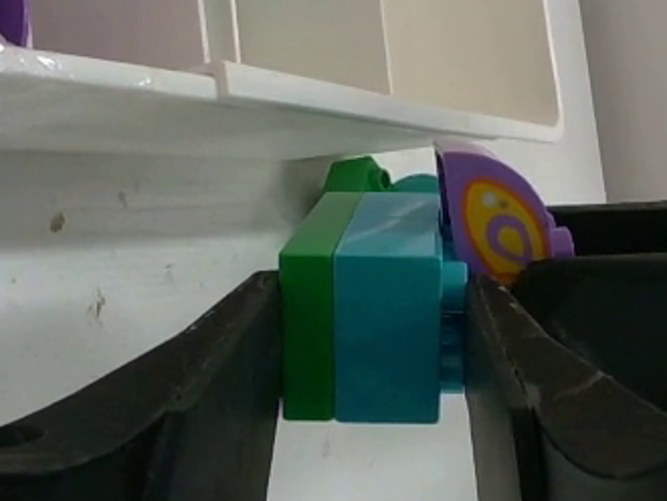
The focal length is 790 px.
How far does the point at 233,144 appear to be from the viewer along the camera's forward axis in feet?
0.809

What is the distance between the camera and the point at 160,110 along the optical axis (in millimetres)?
162

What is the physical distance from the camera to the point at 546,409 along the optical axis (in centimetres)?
8.3

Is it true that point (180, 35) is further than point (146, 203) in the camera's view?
No

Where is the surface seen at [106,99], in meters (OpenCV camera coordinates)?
(-0.041, -0.028, 0.147)

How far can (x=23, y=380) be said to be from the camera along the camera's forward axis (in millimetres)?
216

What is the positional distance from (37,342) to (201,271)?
6.4 cm

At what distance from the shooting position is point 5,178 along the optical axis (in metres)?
0.217

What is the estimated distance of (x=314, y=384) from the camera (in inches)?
5.69

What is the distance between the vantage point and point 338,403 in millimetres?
145

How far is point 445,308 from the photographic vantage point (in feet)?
0.465

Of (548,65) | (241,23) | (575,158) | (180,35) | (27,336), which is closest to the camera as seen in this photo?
(180,35)

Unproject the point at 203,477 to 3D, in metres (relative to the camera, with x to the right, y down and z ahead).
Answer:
(-0.014, 0.024, 0.088)

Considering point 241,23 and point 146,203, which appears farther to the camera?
point 241,23

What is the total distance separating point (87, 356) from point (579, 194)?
1.561 feet

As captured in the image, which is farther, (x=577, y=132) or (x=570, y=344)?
(x=577, y=132)

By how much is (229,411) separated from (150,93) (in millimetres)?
65

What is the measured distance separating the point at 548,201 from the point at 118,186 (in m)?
0.382

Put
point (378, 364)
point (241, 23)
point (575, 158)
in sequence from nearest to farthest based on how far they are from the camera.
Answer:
point (378, 364), point (241, 23), point (575, 158)

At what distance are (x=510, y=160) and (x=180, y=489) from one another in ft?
1.489

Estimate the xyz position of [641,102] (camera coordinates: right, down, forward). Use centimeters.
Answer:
(28.5, -13.7, 70.0)

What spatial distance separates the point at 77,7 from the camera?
0.205 m
